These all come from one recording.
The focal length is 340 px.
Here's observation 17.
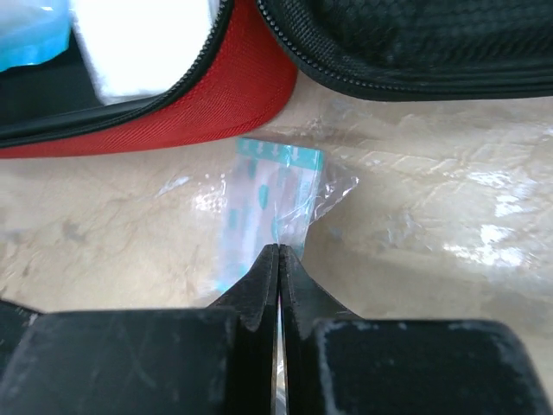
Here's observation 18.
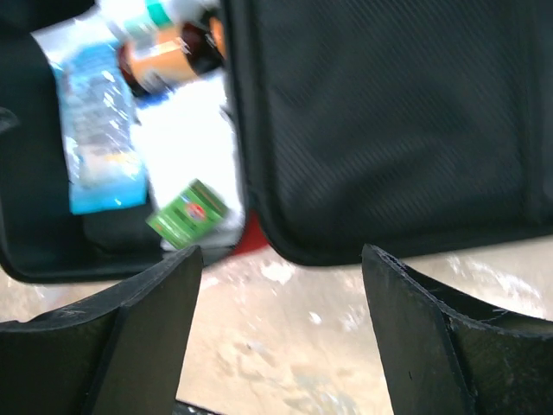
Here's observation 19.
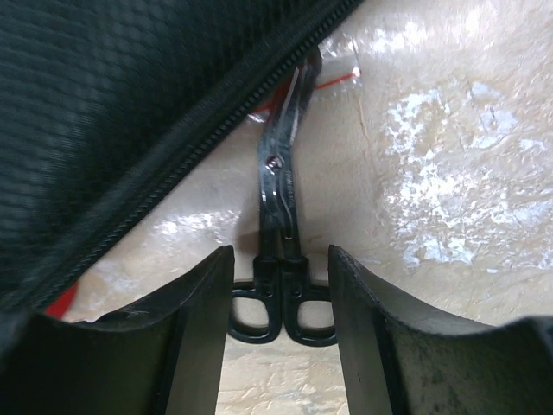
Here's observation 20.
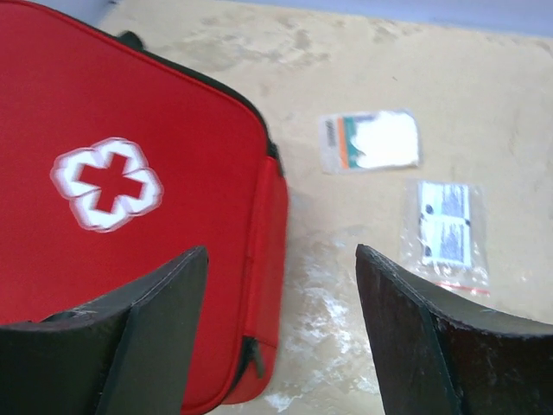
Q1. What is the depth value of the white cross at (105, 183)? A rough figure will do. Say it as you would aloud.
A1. two hundred twenty-one millimetres

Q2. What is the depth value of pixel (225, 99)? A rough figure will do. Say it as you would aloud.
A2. two hundred ninety-two millimetres

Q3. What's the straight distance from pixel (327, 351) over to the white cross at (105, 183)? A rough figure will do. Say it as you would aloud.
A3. two hundred forty-eight millimetres

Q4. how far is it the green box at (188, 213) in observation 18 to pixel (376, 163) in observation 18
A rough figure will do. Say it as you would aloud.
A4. one hundred forty-two millimetres

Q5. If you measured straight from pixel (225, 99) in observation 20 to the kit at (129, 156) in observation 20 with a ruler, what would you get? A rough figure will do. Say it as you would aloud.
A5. one hundred millimetres

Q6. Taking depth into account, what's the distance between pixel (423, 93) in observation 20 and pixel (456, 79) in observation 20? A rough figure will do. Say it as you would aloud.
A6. fifty-two millimetres

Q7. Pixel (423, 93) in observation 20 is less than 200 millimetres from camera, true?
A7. no

